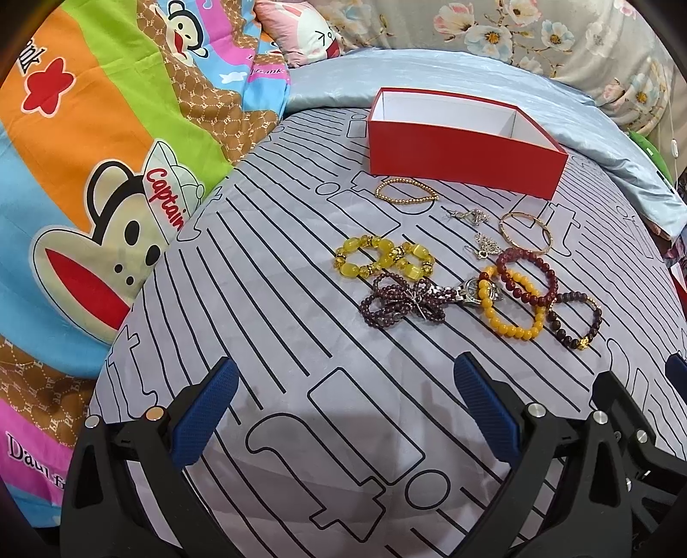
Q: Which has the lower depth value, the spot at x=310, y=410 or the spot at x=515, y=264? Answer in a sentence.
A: When the spot at x=310, y=410 and the spot at x=515, y=264 are compared by distance to the camera, the closer is the spot at x=310, y=410.
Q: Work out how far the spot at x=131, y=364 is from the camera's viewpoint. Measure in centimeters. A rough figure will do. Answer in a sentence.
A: The depth of the spot at x=131, y=364 is 16 centimeters.
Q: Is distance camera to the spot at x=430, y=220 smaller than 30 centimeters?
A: yep
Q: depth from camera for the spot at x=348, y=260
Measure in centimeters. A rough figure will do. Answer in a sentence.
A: The photo places the spot at x=348, y=260 at a depth of 21 centimeters.
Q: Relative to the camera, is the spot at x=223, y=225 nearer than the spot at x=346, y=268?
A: nope
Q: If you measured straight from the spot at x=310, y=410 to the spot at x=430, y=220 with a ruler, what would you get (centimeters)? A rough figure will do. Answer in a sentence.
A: The 3D distance between the spot at x=310, y=410 and the spot at x=430, y=220 comes to 19 centimeters.
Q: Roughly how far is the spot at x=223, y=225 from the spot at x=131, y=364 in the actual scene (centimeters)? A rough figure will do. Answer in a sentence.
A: The actual distance between the spot at x=223, y=225 and the spot at x=131, y=364 is close to 17 centimeters.
